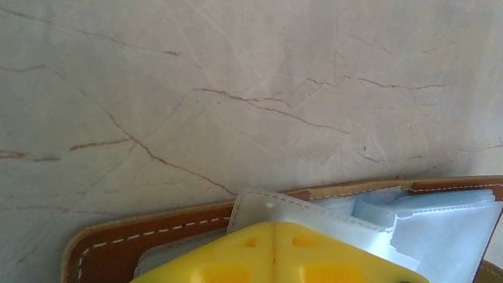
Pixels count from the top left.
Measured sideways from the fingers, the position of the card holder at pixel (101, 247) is 32 mm left.
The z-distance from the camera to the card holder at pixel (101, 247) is 71 mm.
